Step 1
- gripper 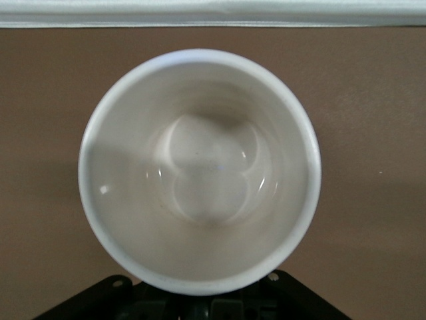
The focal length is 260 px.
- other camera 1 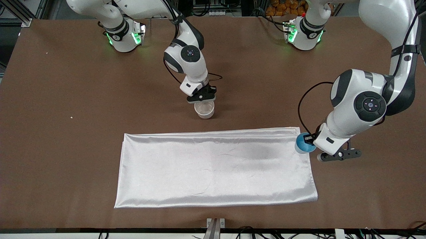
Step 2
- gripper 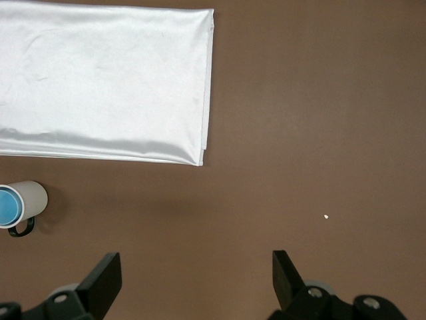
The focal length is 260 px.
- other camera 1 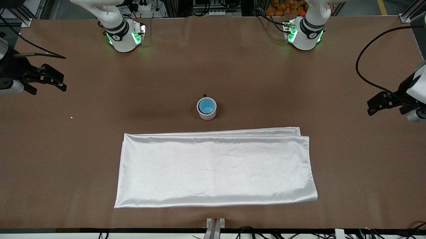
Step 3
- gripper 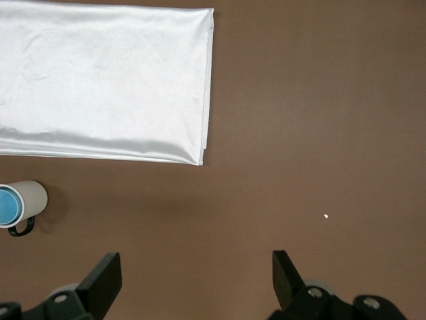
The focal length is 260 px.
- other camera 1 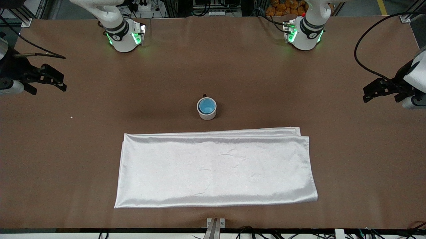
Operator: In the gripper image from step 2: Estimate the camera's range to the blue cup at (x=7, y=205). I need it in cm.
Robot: 52.9 centimeters
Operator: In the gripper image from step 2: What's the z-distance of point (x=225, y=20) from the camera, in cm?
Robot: 57.9 centimeters
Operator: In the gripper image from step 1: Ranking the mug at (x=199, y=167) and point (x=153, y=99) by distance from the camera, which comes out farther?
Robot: The mug at (x=199, y=167)
